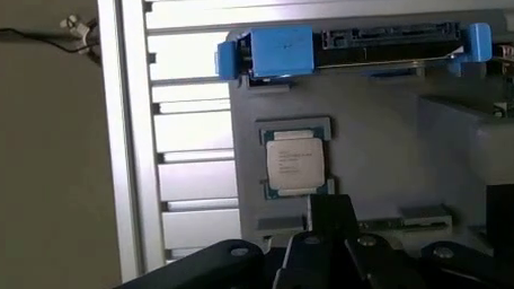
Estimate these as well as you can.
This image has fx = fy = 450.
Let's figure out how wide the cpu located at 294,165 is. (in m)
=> 0.041 m
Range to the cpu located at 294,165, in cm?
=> 32.6 cm
